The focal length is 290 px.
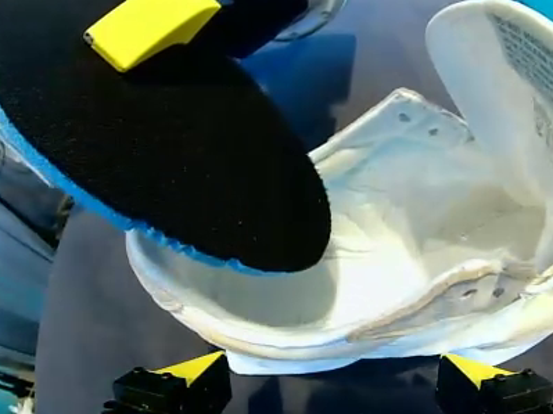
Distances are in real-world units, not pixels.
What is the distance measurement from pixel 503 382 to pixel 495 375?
0.01 meters

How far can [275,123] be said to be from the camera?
99mm

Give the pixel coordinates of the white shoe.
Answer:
[426, 218]

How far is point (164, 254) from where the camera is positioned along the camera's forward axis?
9.7cm

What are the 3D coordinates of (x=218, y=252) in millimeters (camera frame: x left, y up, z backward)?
(14, -10, -68)

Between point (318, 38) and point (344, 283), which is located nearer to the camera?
point (344, 283)

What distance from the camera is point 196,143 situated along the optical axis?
0.245ft

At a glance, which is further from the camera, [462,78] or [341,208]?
[341,208]

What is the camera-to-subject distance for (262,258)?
77 mm

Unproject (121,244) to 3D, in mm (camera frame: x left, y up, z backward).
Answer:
(158, -31, -264)

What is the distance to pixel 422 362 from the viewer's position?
0.14 m

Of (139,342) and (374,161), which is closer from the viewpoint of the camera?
(374,161)

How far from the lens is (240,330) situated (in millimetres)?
95

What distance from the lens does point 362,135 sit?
0.11 metres

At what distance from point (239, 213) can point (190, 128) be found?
27 mm

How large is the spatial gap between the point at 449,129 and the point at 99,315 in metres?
0.30

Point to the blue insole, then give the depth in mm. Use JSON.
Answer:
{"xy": [150, 147], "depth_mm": 64}

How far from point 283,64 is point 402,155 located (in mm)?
307

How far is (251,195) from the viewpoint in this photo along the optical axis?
82 mm
